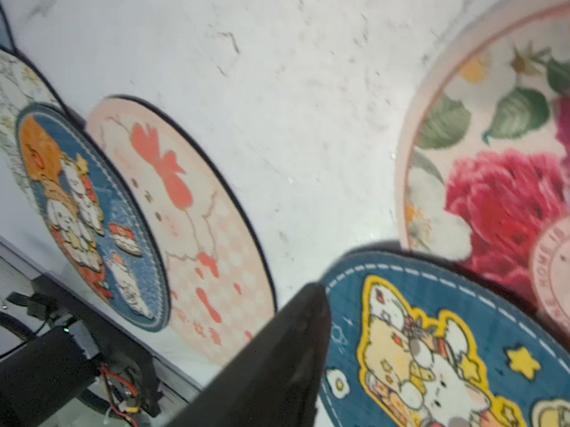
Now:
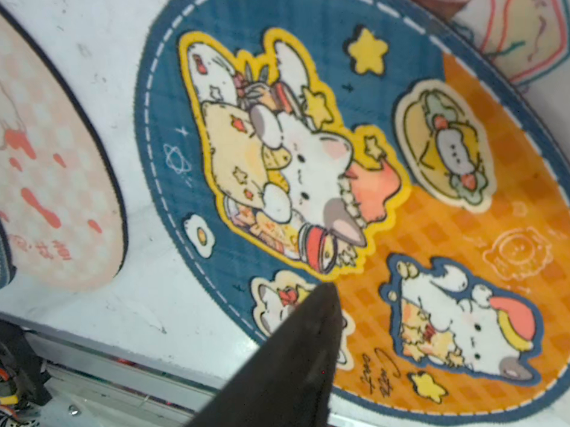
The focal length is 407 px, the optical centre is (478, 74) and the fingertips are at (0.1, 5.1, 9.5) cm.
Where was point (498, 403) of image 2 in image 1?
out of view
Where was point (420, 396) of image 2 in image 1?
out of view
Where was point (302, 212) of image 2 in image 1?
[431, 410]
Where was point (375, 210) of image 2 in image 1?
out of view
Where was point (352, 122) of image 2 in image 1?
[496, 391]
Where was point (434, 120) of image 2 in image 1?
[566, 426]
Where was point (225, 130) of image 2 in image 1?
[385, 338]
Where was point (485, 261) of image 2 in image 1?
out of view
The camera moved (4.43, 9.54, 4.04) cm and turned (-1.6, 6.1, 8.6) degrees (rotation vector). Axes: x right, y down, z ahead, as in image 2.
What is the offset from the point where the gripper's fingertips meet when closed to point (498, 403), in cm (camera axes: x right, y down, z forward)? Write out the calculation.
Match in image 1: out of view, so can't triangulate
Estimated depth ≈ 15.4 cm
Right of the camera ≈ 0.7 cm
Down from the camera ≈ 11.7 cm
From the fingertips = (right, down, depth) - fingertips = (0.7, 11.7, 15.4) - (0.1, 5.1, 9.5) = (0.6, 6.6, 5.9) cm
Between the fingers? no
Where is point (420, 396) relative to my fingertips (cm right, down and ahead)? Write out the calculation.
Match in image 1: out of view, so can't triangulate
Estimated depth ≈ 16.7 cm
Right of the camera ≈ -2.4 cm
Down from the camera ≈ 12.4 cm
From the fingertips = (right, down, depth) - fingertips = (-2.4, 12.4, 16.7) - (0.1, 5.1, 9.5) = (-2.5, 7.3, 7.2) cm
Between the fingers? no
